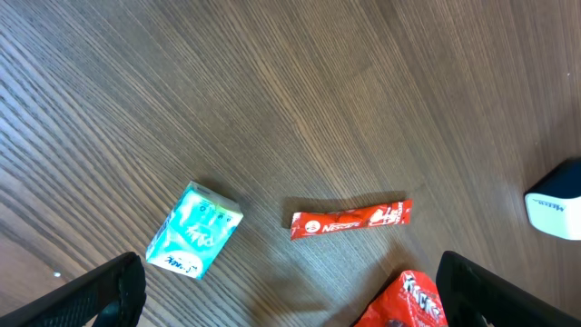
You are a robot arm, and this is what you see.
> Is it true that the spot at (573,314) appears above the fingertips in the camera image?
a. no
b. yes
a
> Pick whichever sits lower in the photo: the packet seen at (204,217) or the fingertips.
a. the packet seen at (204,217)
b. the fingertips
b
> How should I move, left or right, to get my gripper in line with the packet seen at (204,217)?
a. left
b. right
a
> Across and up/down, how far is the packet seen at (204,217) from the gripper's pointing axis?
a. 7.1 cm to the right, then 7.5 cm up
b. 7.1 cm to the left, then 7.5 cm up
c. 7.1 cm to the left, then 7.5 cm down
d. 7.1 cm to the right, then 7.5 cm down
c
